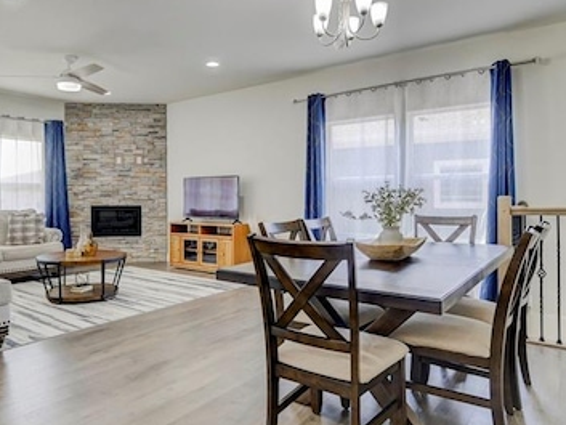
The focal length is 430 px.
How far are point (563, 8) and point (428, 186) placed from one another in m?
1.81

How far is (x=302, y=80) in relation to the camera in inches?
222

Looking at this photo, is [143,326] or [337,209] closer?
[143,326]

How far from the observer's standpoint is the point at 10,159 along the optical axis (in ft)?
19.3

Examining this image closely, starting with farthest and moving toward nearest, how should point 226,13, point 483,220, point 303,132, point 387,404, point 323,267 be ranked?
point 303,132, point 483,220, point 226,13, point 387,404, point 323,267

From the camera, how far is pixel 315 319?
1755 mm

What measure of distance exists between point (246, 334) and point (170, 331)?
0.62 metres

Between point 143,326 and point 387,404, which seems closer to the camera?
point 387,404

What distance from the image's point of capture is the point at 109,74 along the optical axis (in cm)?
522

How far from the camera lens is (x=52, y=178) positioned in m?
6.33

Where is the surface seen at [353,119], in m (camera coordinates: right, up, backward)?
(0.77, 1.09, -5.16)

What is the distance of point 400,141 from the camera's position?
4870 mm

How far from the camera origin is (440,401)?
99.2 inches

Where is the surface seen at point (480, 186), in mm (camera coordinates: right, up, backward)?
(1843, 257, -4486)

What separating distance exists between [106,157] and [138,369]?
5.02 metres

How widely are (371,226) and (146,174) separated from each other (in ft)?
13.0

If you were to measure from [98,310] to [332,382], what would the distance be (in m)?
2.96

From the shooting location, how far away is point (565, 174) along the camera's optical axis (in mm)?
4215

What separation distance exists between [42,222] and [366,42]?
186 inches

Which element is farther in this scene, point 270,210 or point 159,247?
point 159,247

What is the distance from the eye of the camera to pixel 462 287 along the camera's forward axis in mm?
1829

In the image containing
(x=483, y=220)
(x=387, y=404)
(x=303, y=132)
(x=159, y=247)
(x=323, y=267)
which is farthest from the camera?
(x=159, y=247)

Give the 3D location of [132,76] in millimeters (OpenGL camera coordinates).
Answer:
(-1989, 1784, -5323)
